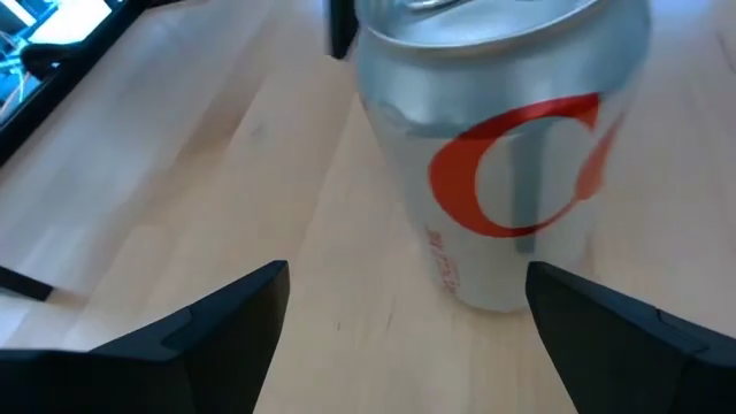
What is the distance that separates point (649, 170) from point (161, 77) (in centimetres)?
41.4

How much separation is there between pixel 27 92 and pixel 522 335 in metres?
0.564

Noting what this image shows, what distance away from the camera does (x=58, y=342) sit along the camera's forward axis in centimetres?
22.0

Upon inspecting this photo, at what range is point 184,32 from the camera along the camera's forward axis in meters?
0.420

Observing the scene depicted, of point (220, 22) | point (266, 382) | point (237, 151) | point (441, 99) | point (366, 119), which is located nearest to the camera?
point (441, 99)

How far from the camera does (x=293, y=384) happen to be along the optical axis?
164 millimetres

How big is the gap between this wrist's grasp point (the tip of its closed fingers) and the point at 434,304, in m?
0.062

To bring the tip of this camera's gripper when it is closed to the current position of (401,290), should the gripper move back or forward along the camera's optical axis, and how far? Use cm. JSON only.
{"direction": "forward", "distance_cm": 6.3}

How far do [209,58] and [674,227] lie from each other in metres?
0.388

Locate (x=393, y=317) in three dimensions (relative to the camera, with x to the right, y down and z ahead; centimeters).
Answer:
(1.0, 4.8, 16.6)

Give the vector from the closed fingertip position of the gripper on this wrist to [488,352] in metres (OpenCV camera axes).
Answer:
(0.036, 0.037, 0.038)

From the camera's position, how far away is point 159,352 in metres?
0.057

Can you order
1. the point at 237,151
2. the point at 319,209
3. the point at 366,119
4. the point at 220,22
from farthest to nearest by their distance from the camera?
the point at 220,22 → the point at 237,151 → the point at 366,119 → the point at 319,209

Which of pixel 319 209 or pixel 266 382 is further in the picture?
pixel 319 209

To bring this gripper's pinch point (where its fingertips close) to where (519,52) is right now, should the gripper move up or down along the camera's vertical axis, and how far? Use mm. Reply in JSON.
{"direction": "up", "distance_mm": 54}

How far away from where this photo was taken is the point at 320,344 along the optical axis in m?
0.170

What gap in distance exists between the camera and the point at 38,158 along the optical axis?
36.1cm

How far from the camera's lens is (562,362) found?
89mm

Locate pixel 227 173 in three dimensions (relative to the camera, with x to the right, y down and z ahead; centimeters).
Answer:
(-10.0, -2.6, 25.8)

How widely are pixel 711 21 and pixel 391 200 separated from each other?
0.201 metres

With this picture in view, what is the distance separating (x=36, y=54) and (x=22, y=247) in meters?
0.295

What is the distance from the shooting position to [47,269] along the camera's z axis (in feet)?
0.856

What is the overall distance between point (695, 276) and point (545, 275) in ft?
0.294

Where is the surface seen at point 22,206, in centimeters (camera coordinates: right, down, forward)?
(-30.3, -0.4, 32.0)

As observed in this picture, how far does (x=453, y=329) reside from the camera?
0.156 meters

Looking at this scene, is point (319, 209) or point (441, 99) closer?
point (441, 99)

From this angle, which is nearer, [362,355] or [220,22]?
[362,355]
